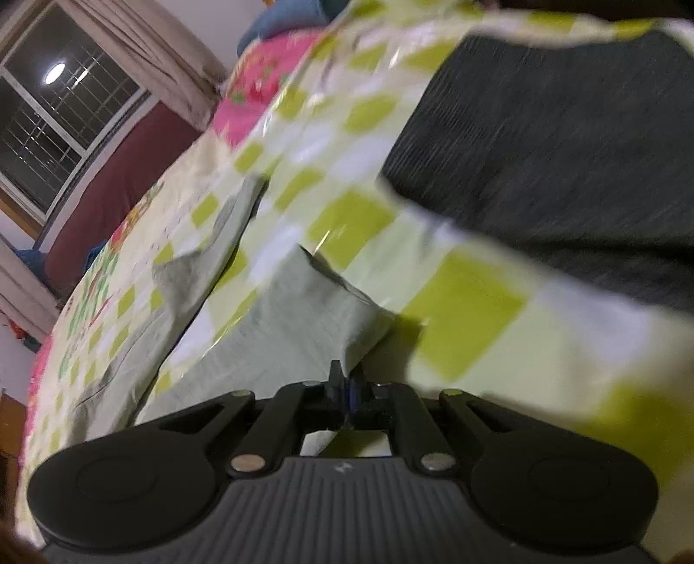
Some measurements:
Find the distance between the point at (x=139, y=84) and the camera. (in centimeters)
approx. 153.6cm
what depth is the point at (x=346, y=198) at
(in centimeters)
approx. 24.8cm
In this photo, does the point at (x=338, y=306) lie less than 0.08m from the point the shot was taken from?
no
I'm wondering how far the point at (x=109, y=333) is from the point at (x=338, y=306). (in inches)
approx. 19.4in
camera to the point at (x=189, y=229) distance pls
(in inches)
approx. 18.9in
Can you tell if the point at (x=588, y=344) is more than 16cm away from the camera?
no
